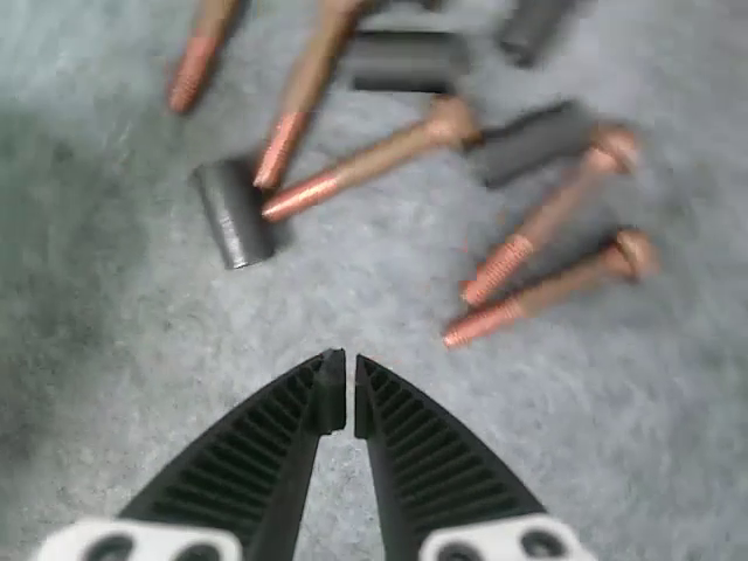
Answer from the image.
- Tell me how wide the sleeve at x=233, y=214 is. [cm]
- 1.8 centimetres wide.
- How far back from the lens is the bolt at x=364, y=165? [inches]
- It's about 6.8 inches away.
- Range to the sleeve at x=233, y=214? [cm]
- 17.1 centimetres or so.
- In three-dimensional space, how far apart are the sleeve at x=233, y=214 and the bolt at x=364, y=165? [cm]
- Best guess: 4.6 centimetres.
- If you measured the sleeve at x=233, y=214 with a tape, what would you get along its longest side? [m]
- My estimate is 0.034 metres.
